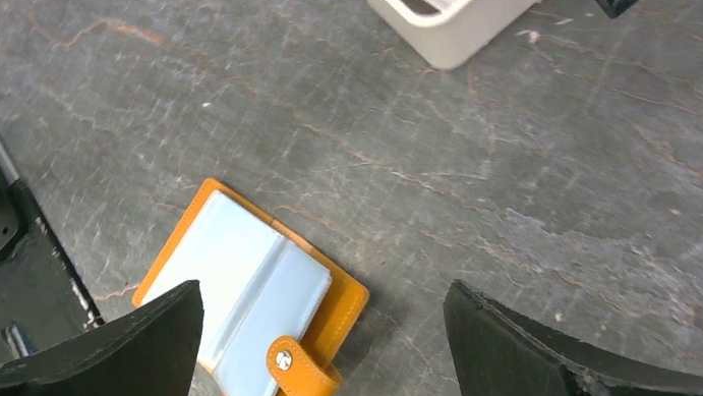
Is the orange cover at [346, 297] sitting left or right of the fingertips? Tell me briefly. I'm going with right.
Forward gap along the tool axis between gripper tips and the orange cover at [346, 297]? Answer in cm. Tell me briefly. Approximately 3.4 cm.
